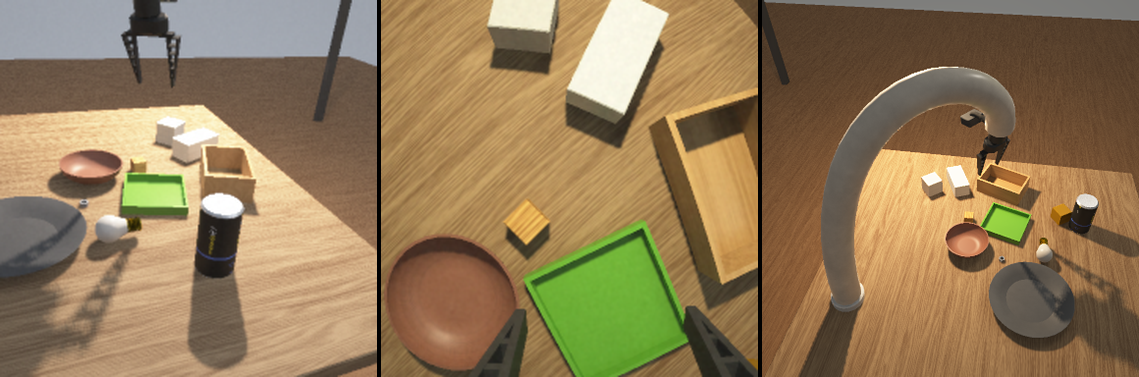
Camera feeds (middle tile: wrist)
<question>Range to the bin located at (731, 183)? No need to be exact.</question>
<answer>36 cm.</answer>
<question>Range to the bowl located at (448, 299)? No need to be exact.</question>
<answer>35 cm.</answer>
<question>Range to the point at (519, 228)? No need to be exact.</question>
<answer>33 cm.</answer>
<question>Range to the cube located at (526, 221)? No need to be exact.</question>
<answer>33 cm.</answer>
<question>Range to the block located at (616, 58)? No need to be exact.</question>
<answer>31 cm.</answer>
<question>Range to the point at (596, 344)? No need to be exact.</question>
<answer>35 cm.</answer>
